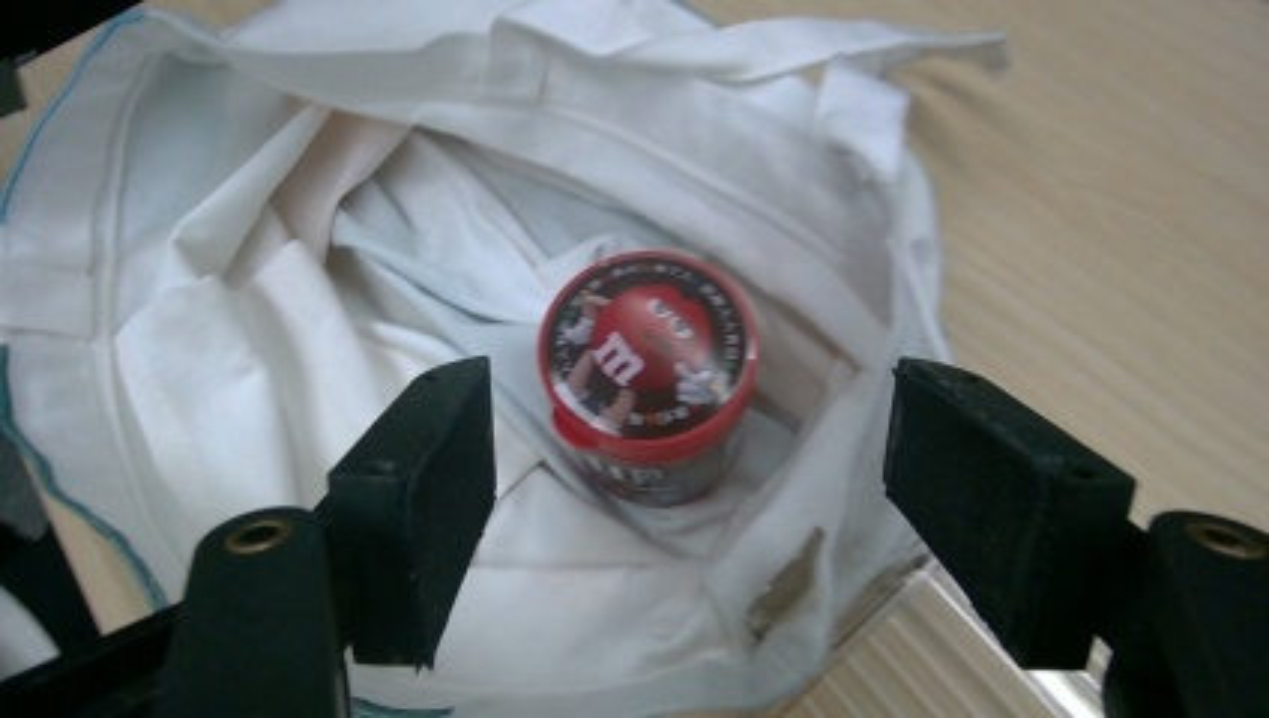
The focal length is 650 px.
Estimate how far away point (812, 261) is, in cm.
21.3
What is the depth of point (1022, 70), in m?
0.329
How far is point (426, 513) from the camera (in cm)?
7.2
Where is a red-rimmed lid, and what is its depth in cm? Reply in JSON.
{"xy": [650, 336], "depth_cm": 18.6}
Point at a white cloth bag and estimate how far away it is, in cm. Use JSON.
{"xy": [318, 186], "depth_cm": 27.9}
